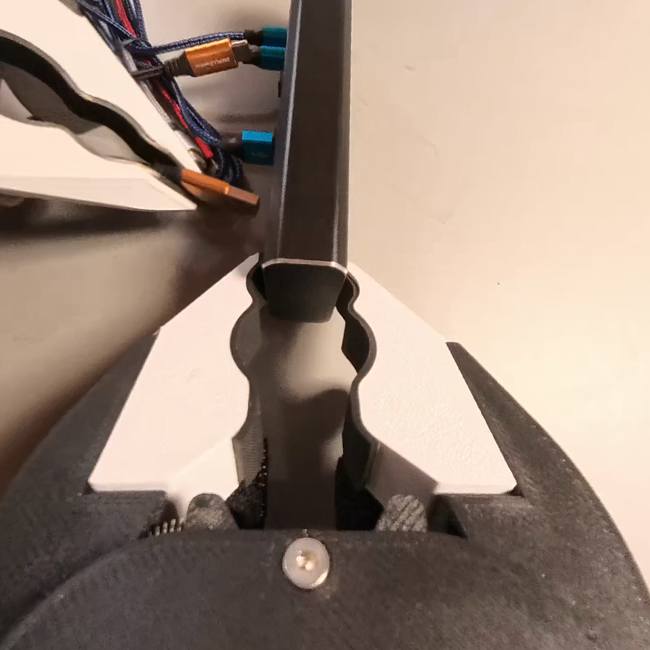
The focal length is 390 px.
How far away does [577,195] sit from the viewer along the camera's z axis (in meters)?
0.185

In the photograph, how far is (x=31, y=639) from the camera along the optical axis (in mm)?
45

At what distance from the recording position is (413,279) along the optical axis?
170 mm

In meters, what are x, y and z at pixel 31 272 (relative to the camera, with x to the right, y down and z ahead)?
(-0.128, -0.024, 0.161)

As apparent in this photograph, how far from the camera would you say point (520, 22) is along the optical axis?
211 mm

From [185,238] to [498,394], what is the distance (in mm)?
141

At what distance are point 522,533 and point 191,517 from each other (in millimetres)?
50

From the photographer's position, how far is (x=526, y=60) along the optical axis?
20.4 centimetres

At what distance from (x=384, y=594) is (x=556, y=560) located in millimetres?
27

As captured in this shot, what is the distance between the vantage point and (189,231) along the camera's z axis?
0.170 m

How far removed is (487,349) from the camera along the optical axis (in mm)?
165

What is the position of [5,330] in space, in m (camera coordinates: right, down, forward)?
(-0.132, 0.001, 0.154)

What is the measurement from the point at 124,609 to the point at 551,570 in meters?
0.057

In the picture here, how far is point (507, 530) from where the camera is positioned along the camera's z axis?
0.063 meters

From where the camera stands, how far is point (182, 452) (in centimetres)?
6.9

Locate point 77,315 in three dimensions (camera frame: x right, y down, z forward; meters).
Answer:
(-0.104, -0.005, 0.158)
